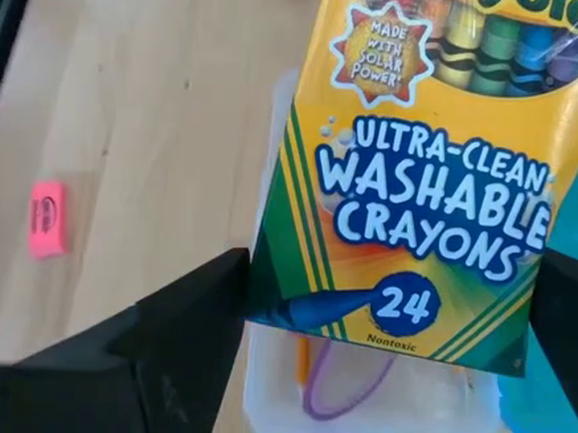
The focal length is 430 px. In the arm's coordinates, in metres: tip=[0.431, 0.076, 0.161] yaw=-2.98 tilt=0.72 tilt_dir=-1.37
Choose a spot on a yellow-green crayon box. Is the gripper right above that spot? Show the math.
Yellow-green crayon box: pixel (437, 155)
Where the gripper would land: (389, 267)
Gap right in the image: about 0.009 m
Gap up in the image: about 0.018 m
Image right, in the arm's axes = (cos(yaw), sin(yaw)) = (cos(-2.98), sin(-2.98)) = (-0.987, -0.161)
Image up, in the arm's axes = (-sin(yaw), cos(yaw)) = (0.161, -0.987)
Move = gap right * image right + gap up * image up = 0.009 * (-0.987, -0.161) + 0.018 * (0.161, -0.987) = (-0.006, -0.019) m
New position = tip + move = (0.431, 0.076) + (-0.006, -0.019) = (0.425, 0.057) m
Distance to move = sqrt((-0.006)^2 + (-0.019)^2) = 0.01992 m
Lined up (within 0.02 m)? 0.01992 < 0.02, so yes
